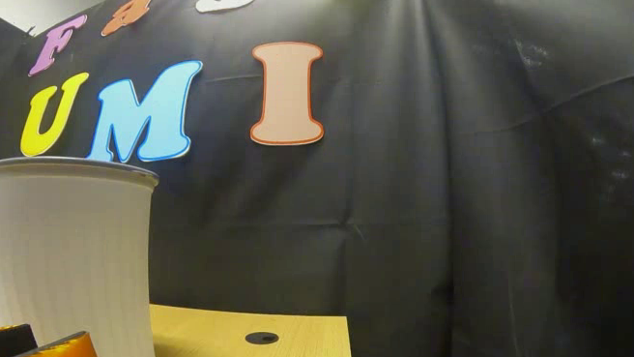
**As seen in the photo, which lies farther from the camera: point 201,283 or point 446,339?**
Point 201,283.

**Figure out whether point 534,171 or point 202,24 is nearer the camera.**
Point 534,171.

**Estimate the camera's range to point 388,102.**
61.6 cm.

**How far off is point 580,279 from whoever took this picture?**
24.2 cm.

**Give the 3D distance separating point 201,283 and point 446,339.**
50.6 cm.

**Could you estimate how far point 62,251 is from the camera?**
18.3 cm.

